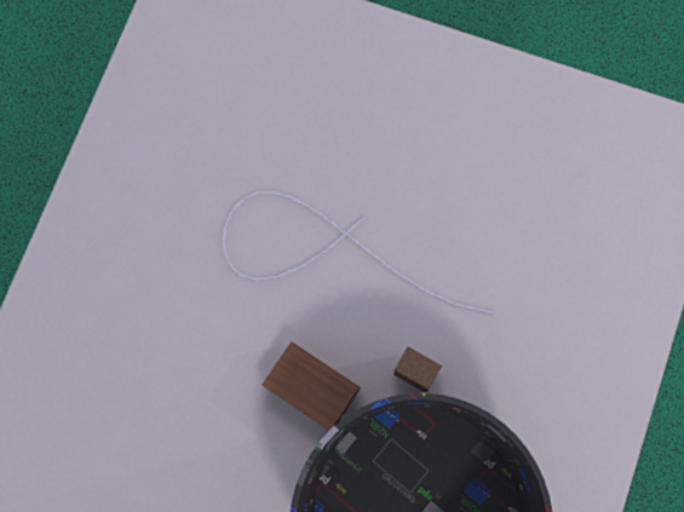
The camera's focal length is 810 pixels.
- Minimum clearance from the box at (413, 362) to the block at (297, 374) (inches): 1.2
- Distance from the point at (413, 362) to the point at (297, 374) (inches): 3.9
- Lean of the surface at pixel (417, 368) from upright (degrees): 90
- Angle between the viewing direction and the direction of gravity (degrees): 13
